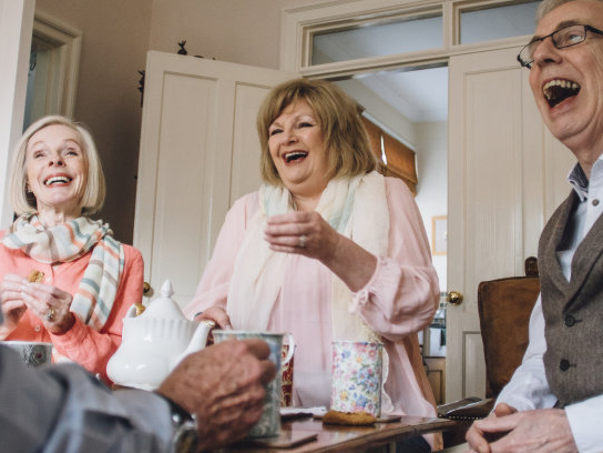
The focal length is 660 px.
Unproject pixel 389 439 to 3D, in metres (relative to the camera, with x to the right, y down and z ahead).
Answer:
(0.13, 0.32, 1.01)

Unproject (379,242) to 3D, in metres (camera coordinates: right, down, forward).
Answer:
(0.19, 0.04, 1.61)

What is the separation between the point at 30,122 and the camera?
401 centimetres

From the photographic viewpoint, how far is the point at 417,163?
8.31 m

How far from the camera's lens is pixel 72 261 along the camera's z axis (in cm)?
198

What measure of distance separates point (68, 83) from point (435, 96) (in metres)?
4.69

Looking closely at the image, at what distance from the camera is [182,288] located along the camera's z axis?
12.4 feet

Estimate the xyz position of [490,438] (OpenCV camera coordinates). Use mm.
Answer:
(342, 382, 1192)

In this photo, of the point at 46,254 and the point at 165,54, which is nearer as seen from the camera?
the point at 46,254

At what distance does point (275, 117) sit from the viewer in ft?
6.25

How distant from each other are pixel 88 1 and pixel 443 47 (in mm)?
2193

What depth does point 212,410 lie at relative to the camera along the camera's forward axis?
2.31ft

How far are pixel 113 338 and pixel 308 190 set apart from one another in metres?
0.68

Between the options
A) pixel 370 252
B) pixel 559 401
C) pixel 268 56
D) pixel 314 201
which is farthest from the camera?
pixel 268 56

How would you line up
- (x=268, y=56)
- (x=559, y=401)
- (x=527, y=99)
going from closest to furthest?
(x=559, y=401)
(x=527, y=99)
(x=268, y=56)

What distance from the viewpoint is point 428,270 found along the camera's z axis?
1.56 metres

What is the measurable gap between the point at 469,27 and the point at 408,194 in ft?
8.34

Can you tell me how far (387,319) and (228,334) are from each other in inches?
24.8

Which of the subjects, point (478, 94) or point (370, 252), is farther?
point (478, 94)

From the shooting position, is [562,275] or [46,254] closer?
[562,275]

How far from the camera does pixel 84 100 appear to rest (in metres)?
4.07

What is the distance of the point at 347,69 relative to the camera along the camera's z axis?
410cm

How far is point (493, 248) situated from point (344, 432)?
9.10 feet
